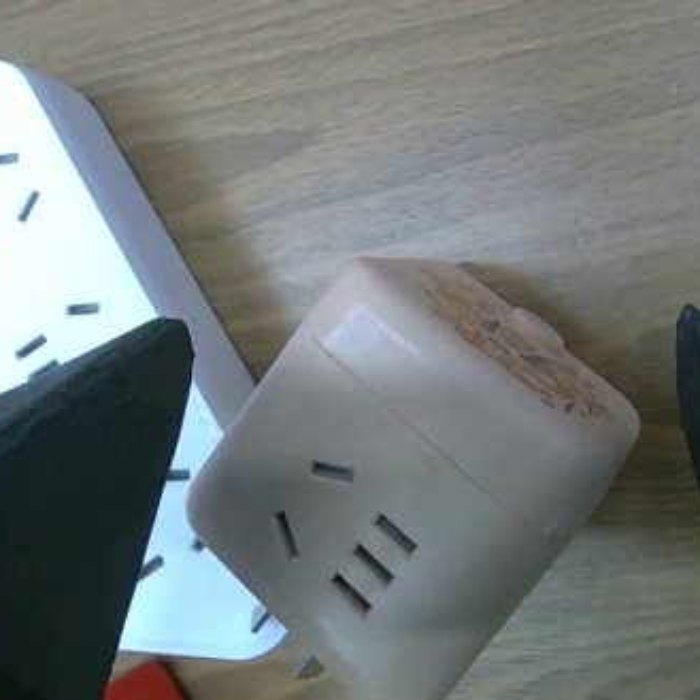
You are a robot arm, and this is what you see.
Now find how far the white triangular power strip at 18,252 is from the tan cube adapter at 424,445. around 4.5in
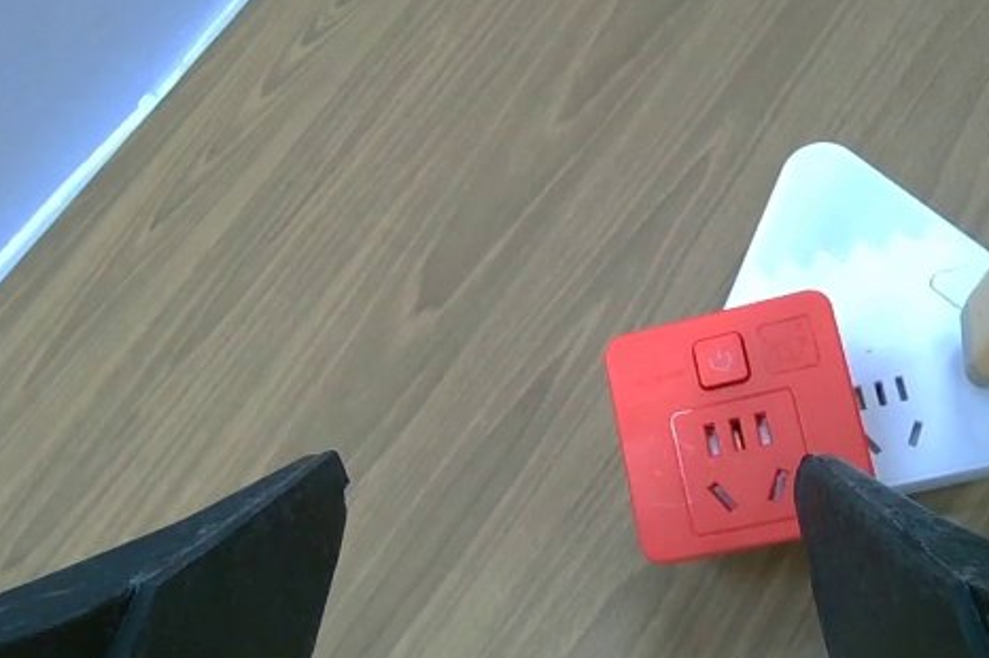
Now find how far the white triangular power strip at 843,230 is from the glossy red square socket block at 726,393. around 3.6in
